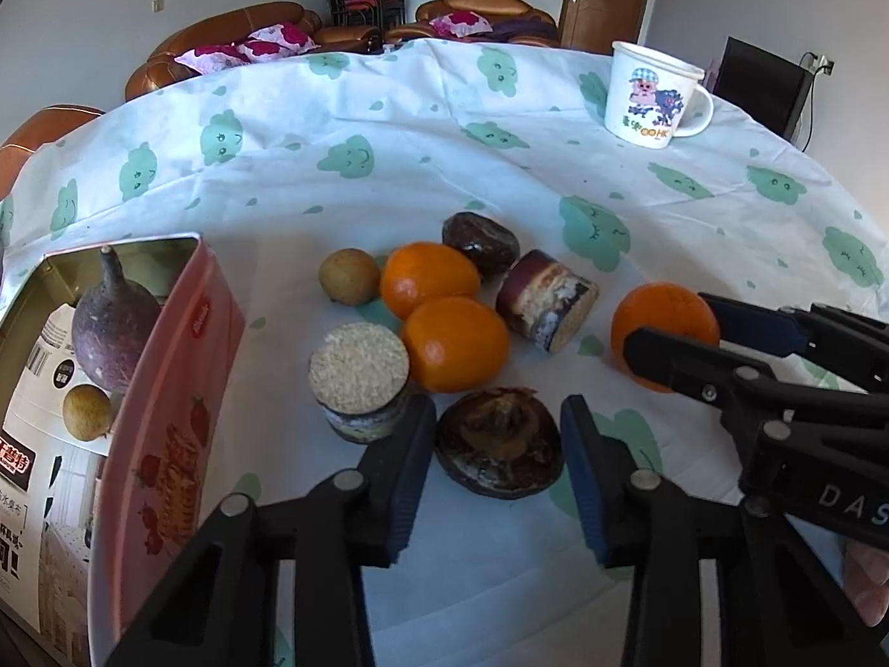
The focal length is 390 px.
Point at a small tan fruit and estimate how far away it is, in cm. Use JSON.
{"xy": [347, 277], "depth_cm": 15.7}
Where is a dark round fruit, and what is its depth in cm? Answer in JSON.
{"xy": [480, 245], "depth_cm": 17.3}
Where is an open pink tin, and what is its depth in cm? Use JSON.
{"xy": [183, 357], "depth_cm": 10.2}
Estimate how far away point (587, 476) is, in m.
0.09
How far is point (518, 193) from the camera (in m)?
0.24
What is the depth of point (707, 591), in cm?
9.7
